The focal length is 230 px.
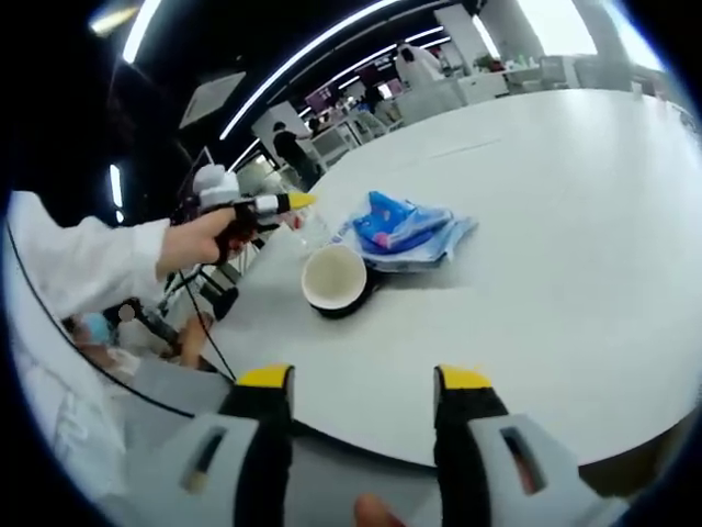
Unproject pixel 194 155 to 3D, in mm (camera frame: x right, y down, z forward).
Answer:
(-3805, -2555, 3796)

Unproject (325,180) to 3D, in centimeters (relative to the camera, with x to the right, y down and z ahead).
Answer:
(-15.1, -36.9, 93.2)

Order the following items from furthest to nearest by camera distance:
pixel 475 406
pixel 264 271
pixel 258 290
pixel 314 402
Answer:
pixel 264 271
pixel 258 290
pixel 314 402
pixel 475 406

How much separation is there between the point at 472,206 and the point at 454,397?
29.3 centimetres

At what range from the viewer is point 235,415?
0.197ft

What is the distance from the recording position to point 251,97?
333.0 cm

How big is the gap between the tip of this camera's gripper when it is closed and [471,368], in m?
0.09

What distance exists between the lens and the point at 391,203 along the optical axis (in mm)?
321

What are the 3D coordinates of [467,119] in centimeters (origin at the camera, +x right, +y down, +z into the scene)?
(38.0, -52.3, 62.7)

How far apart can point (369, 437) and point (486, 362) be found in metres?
0.12

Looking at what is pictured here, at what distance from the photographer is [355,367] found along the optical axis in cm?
22.1

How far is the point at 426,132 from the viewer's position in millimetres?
730

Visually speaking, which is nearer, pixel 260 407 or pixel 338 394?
pixel 260 407

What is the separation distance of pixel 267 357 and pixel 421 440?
0.25 m

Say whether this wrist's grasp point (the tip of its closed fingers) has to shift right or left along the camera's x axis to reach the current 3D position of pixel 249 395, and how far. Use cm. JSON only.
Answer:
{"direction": "left", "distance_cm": 5.6}

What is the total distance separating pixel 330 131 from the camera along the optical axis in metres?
2.67

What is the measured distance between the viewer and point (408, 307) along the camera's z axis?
24.1cm

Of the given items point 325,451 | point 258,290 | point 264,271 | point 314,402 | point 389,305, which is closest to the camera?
point 325,451

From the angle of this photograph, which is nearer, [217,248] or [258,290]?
[217,248]

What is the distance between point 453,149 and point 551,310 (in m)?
0.47

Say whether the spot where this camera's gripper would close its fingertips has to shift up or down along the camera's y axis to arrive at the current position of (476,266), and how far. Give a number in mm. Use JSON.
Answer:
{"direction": "up", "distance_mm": 56}

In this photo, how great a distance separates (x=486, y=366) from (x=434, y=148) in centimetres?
57.4

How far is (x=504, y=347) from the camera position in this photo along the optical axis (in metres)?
0.15

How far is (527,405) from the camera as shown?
0.360 ft

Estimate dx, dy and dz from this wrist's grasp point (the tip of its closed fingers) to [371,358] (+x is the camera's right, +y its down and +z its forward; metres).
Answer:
(0.000, 0.037, 0.092)

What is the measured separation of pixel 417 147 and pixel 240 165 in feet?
18.68
